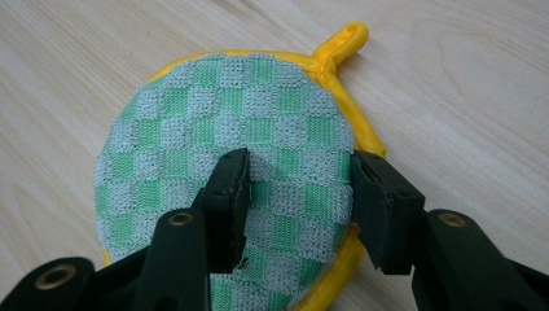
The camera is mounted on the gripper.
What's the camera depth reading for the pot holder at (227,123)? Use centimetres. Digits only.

10.6

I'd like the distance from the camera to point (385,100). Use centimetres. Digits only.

12.6

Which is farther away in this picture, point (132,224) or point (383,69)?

point (383,69)

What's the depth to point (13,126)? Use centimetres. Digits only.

16.2

